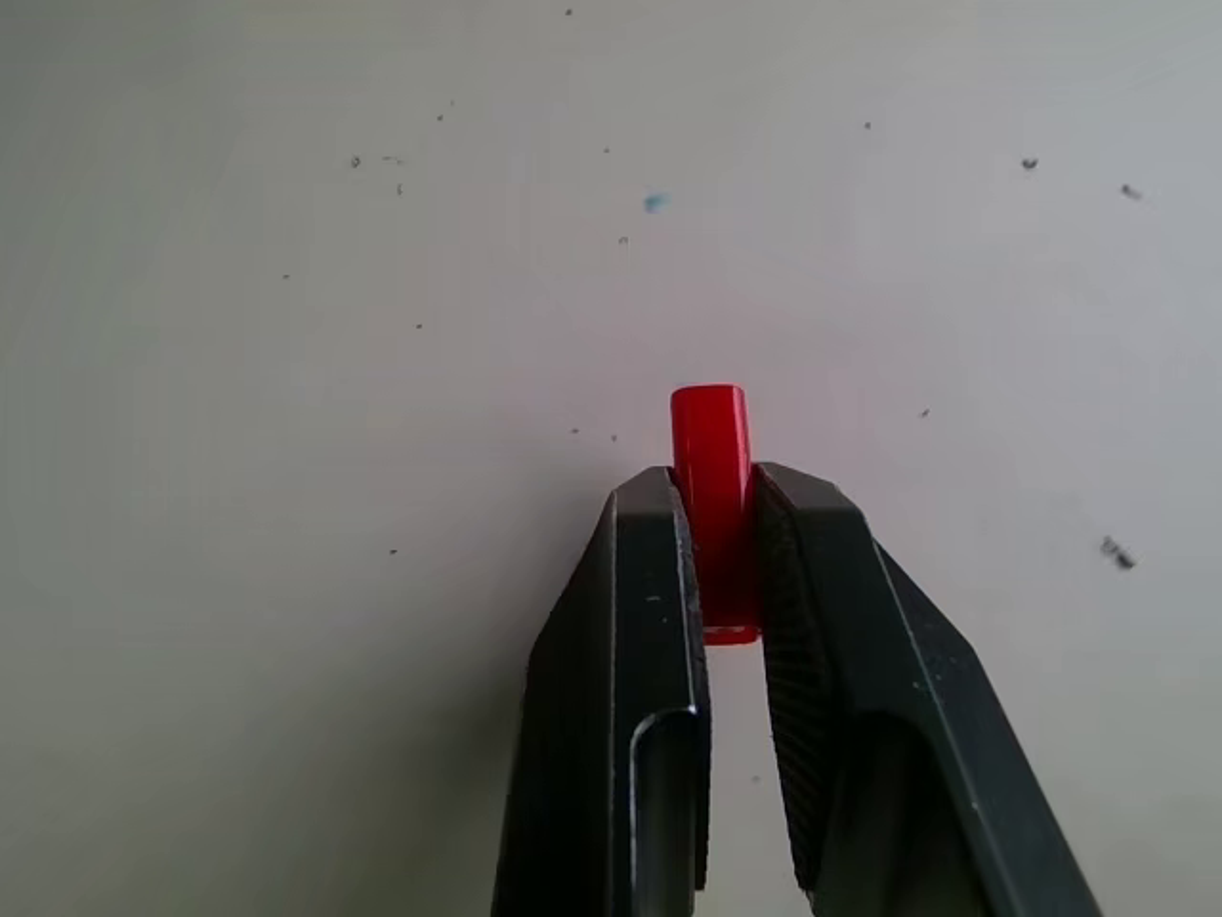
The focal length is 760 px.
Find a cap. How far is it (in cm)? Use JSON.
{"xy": [713, 461], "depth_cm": 9.1}
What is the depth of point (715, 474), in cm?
9.1
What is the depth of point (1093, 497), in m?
0.104
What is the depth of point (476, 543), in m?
0.102
